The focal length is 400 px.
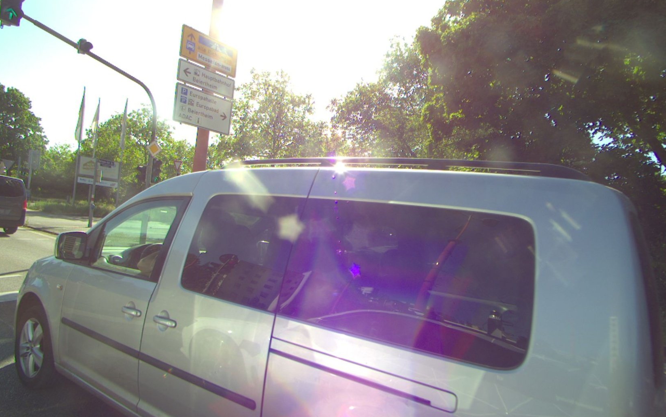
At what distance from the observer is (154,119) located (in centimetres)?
4084

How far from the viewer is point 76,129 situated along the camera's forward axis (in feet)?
111

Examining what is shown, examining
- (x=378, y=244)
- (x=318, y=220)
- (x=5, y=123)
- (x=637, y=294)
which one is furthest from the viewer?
(x=5, y=123)

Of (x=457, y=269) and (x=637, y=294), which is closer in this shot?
(x=637, y=294)

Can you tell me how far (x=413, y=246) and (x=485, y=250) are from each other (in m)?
0.27

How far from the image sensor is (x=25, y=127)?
181 feet

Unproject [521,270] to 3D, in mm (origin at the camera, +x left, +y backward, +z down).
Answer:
(-641, -1339, 203)

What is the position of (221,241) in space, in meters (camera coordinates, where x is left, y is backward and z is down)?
(0.59, -2.11, 0.17)

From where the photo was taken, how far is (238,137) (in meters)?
36.9

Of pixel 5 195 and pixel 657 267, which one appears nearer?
pixel 657 267

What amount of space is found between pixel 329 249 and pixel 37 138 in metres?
72.0

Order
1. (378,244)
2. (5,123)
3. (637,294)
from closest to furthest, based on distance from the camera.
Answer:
1. (637,294)
2. (378,244)
3. (5,123)

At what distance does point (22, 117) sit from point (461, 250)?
6945cm

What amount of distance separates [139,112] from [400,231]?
4493 cm

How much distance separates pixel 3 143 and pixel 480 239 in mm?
65937

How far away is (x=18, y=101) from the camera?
55.6 m

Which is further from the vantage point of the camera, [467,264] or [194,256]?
[194,256]

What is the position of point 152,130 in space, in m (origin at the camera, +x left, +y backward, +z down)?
(17.34, -39.20, -7.13)

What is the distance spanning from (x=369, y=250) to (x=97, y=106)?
42.1 metres

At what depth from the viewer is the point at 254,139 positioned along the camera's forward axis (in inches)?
1414

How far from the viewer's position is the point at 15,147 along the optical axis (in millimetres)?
60529

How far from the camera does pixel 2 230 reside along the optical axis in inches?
573

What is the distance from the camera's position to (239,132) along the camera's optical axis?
34.4 metres
